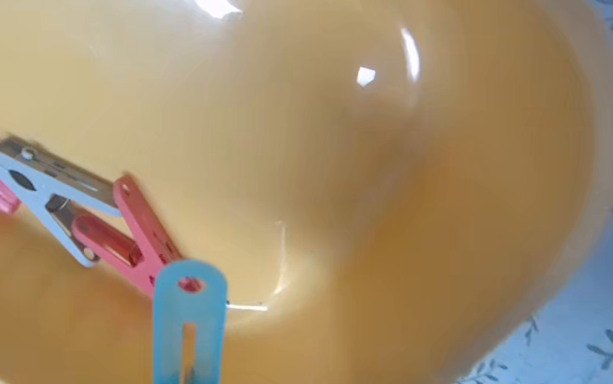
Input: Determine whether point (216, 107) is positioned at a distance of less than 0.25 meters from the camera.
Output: yes
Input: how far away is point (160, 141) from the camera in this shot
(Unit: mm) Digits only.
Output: 177
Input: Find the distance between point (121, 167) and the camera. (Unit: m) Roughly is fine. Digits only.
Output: 0.18
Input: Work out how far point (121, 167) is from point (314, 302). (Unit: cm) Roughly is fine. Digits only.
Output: 9
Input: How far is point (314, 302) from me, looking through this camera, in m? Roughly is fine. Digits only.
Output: 0.19
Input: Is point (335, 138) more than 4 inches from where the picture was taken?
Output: yes
